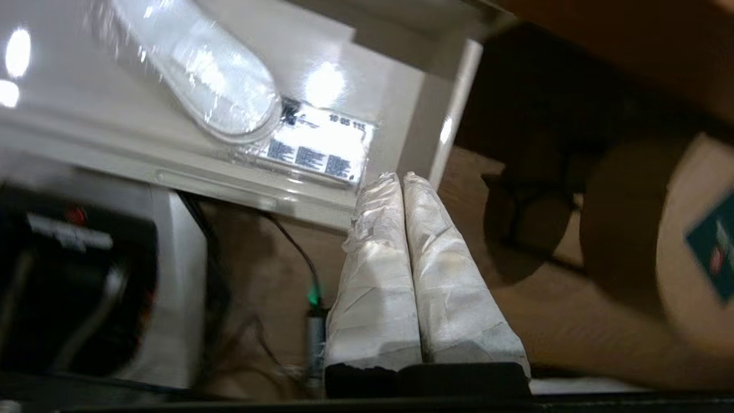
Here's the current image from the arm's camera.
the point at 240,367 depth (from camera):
106.0 cm.
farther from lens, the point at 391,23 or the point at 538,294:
The point at 538,294.
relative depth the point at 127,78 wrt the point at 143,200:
-16.3 cm.
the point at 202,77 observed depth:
50.3 cm.
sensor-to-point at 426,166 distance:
51.4 cm.
